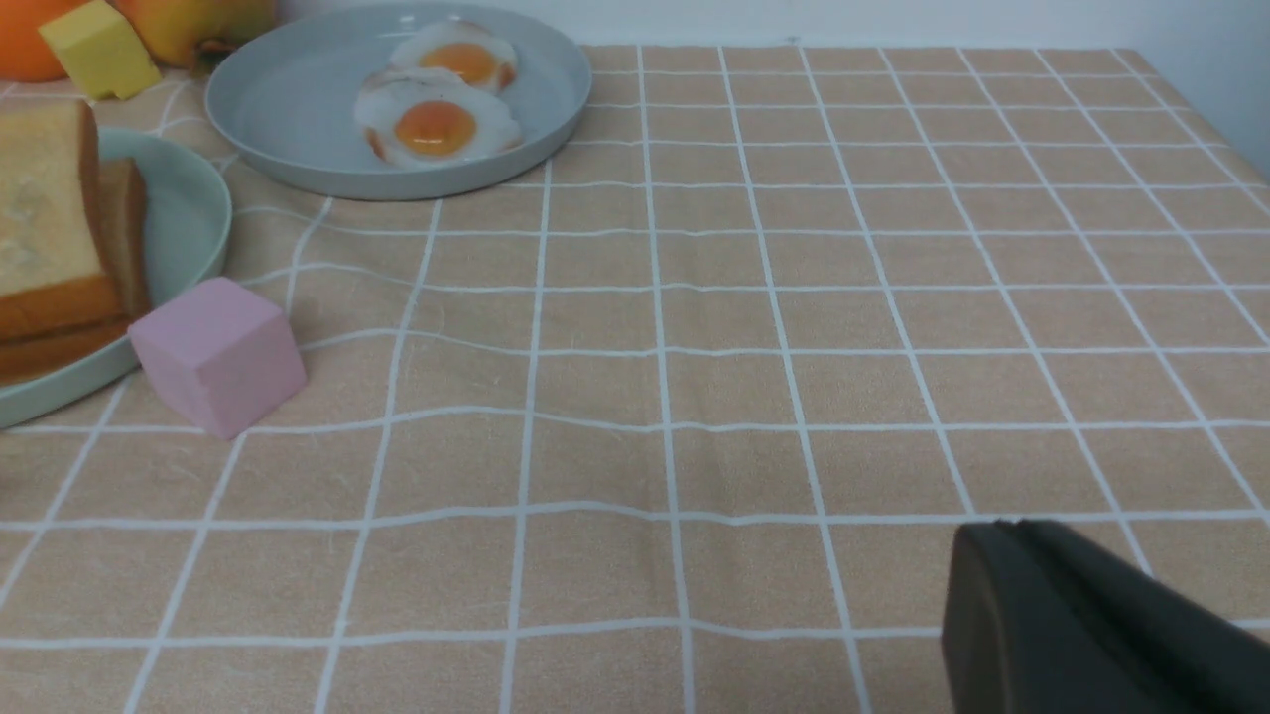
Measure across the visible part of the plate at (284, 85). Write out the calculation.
Physical size ≈ 18.2 cm
Edge pixels: (206, 106), (586, 97)
Apparent size = sqrt((586 - 206)^2 + (106 - 97)^2) = 380 px
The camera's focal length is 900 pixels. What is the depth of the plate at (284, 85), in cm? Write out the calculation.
Distance = focal length * physical size / apparent size = 900 * 18.2 / 380 = 43.1 cm
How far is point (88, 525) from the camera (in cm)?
27.5
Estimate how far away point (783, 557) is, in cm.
27.3
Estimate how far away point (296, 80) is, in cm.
47.6
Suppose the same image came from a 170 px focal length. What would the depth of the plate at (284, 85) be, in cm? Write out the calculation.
Distance = focal length * physical size / apparent size = 170 * 18.2 / 380 = 8.1 cm
